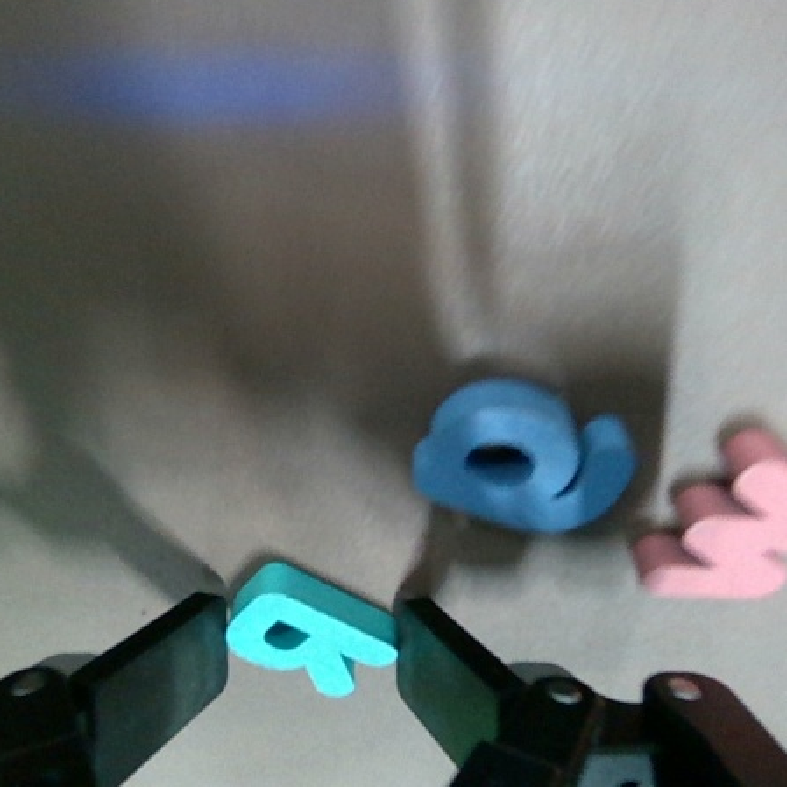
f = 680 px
Q: From the camera, which is not to the left of the other, the teal letter @ (309,628) or the pink letter @ (738,530)?
A: The pink letter.
Q: To stack the teal letter @ (309,628) on top of the pink letter @ (738,530), which way across the picture must the teal letter @ (309,628) be moved, left or right?
A: Right.
